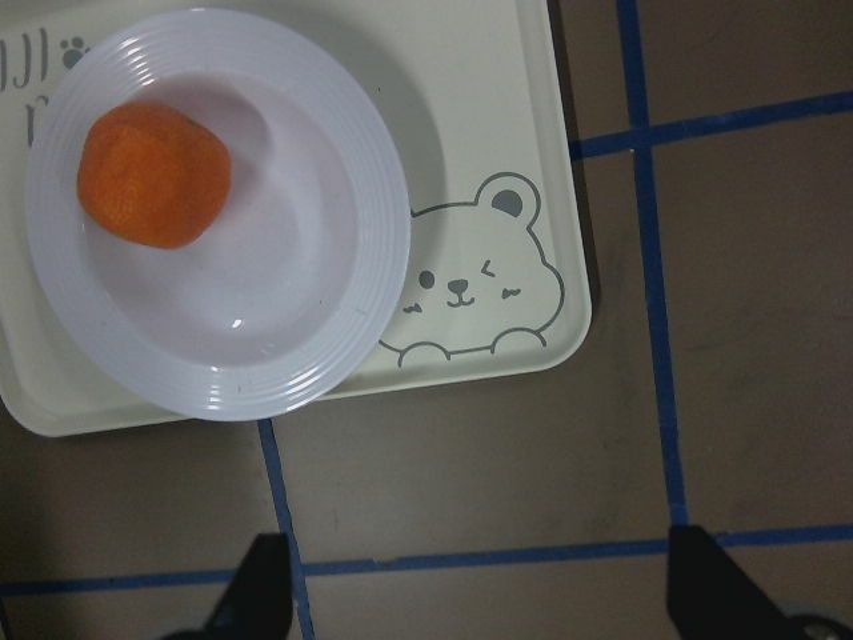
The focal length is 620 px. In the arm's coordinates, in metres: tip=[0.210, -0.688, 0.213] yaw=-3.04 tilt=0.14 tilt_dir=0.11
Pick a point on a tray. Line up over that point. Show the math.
Tray: at (463, 87)
Where the gripper would land: (501, 378)
Offset right in the image ≈ -0.019 m
Offset up in the image ≈ 0.163 m
Image right, in the arm's axes = (cos(yaw), sin(yaw)) = (cos(-3.04), sin(-3.04)) = (-0.995, -0.101)
Image up, in the arm's axes = (-sin(yaw), cos(yaw)) = (0.101, -0.995)
Move = offset right · image right + offset up · image up = -0.019 · (-0.995, -0.101) + 0.163 · (0.101, -0.995) = (0.035, -0.160) m
New position = tip + move = (0.210, -0.688) + (0.035, -0.160) = (0.245, -0.848) m
Length of the move = √(0.035² + (-0.160)²) = 0.164 m
Lined up already (within 0.02 m)? 0.164 ≥ 0.02, so no
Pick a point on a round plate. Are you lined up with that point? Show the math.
Round plate: at (237, 326)
Where the gripper would land: (501, 378)
Offset right in the image ≈ -0.161 m
Offset up in the image ≈ 0.032 m
Image right, in the arm's axes = (cos(yaw), sin(yaw)) = (cos(-3.04), sin(-3.04)) = (-0.995, -0.101)
Image up, in the arm's axes = (-sin(yaw), cos(yaw)) = (0.101, -0.995)
Move = offset right · image right + offset up · image up = -0.161 · (-0.995, -0.101) + 0.032 · (0.101, -0.995) = (0.163, -0.016) m
New position = tip + move = (0.210, -0.688) + (0.163, -0.016) = (0.373, -0.704) m
Length of the move = √(0.163² + (-0.016)²) = 0.164 m
Lined up (within 0.02 m)? 0.164 ≥ 0.02, so no
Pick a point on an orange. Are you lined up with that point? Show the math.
Orange: at (155, 172)
Where the gripper would land: (501, 378)
Offset right in the image ≈ -0.167 m
Offset up in the image ≈ 0.118 m
Image right, in the arm's axes = (cos(yaw), sin(yaw)) = (cos(-3.04), sin(-3.04)) = (-0.995, -0.101)
Image up, in the arm's axes = (-sin(yaw), cos(yaw)) = (0.101, -0.995)
Move = offset right · image right + offset up · image up = -0.167 · (-0.995, -0.101) + 0.118 · (0.101, -0.995) = (0.178, -0.101) m
New position = tip + move = (0.210, -0.688) + (0.178, -0.101) = (0.388, -0.789) m
Length of the move = √(0.178² + (-0.101)²) = 0.205 m
Lined up (within 0.02 m)? 0.205 ≥ 0.02, so no
